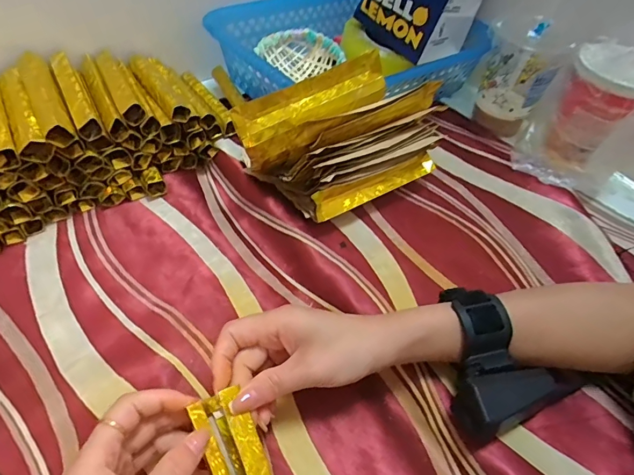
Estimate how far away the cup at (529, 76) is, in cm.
49.9
